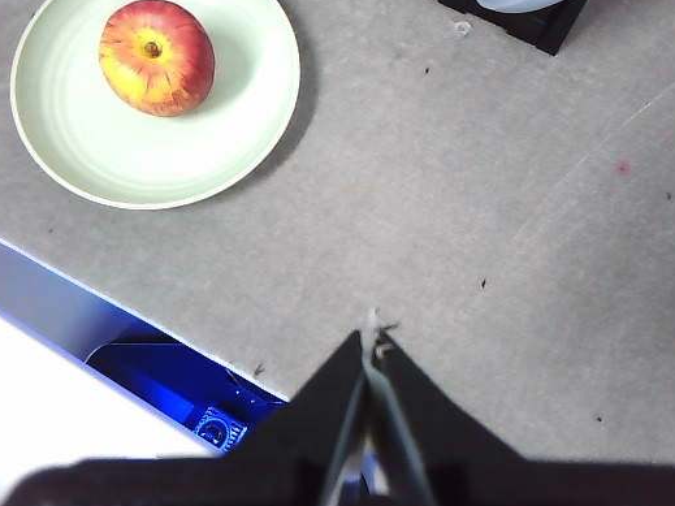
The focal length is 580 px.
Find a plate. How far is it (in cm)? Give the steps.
Pixel: (217, 104)
Opposite edges: (11, 78), (299, 78)
Apparent size = 299 - 11 = 288 px
Real size: about 19.6 cm
Depth = focal length * real size / apparent size = 580 * 19.6 / 288 = 39.5 cm
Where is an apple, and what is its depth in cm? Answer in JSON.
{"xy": [156, 56], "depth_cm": 37.1}
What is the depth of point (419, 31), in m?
0.449
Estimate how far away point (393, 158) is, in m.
0.425
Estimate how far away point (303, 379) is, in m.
0.387
